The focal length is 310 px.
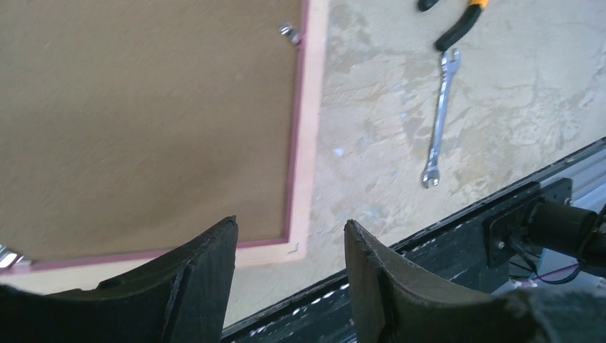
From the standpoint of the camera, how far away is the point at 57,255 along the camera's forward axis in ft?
0.545

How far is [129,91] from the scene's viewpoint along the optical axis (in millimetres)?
168

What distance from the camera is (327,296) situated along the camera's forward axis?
28.1cm

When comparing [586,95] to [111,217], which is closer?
[111,217]

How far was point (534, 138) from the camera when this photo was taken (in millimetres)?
395

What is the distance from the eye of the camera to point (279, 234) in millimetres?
232

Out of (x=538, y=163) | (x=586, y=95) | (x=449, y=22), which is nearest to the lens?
(x=449, y=22)

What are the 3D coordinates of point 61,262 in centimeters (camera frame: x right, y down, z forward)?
(-13.6, 4.9, 16.8)

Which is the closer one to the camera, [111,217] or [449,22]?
[111,217]

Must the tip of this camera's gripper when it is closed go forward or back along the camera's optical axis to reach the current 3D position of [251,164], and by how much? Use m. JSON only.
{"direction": "forward", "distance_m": 0.062}

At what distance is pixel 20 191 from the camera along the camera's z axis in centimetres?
15.4

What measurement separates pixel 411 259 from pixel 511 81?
0.233 m

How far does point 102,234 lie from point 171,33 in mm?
121

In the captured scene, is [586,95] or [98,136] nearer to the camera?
[98,136]

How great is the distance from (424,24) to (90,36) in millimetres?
254

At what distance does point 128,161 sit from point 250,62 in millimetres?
95

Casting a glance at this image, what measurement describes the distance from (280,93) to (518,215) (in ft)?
1.198

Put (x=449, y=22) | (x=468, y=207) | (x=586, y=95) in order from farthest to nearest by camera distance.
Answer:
(x=586, y=95) > (x=468, y=207) > (x=449, y=22)

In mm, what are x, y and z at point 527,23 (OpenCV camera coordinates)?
(249, -171, 344)

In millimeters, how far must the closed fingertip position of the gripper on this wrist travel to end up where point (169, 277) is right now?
76

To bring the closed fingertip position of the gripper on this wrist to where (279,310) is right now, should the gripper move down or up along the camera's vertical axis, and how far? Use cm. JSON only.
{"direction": "down", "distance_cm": 9.1}

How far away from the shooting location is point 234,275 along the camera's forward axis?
0.756 feet

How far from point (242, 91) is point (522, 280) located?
18.51 inches

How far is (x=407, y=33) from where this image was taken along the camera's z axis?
0.265 metres

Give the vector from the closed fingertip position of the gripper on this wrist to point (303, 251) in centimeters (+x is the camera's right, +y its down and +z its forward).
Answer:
(0.4, 4.0, 10.7)

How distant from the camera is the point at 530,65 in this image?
1.186 ft

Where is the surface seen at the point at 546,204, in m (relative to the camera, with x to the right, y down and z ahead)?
(0.314, 0.040, 0.400)
